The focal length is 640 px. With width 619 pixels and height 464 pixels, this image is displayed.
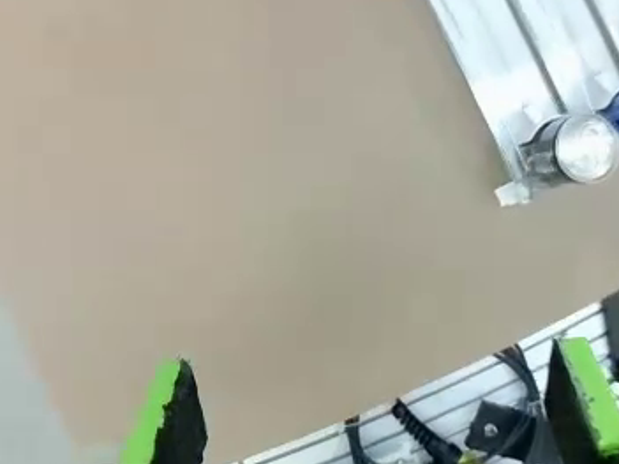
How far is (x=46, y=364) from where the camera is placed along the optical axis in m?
0.602

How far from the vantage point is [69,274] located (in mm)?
592

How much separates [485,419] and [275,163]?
401 millimetres

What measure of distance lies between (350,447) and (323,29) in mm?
466

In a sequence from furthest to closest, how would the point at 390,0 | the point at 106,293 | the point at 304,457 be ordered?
the point at 304,457 > the point at 106,293 > the point at 390,0

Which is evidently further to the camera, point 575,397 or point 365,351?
point 365,351

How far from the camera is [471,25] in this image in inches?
21.38

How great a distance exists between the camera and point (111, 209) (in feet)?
1.915

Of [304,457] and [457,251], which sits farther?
[304,457]

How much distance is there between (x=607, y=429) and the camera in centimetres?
10.0

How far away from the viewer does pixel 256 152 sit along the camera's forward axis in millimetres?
571

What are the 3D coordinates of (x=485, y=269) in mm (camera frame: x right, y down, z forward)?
(161, 35, 571)

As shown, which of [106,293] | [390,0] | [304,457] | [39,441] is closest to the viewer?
[390,0]

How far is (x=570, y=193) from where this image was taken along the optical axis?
56.0cm

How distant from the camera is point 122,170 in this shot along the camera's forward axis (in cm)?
58.0

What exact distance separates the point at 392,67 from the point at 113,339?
36.7 centimetres

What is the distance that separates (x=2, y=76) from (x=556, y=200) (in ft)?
1.808

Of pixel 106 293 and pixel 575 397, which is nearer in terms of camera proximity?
pixel 575 397

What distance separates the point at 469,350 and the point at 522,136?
0.664 ft

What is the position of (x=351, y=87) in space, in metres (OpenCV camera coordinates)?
(0.038, -0.129, 0.561)

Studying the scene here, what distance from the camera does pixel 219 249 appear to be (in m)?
0.582

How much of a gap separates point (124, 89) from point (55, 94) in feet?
0.238

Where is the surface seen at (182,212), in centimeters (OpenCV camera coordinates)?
(-11.7, -1.7, 58.0)
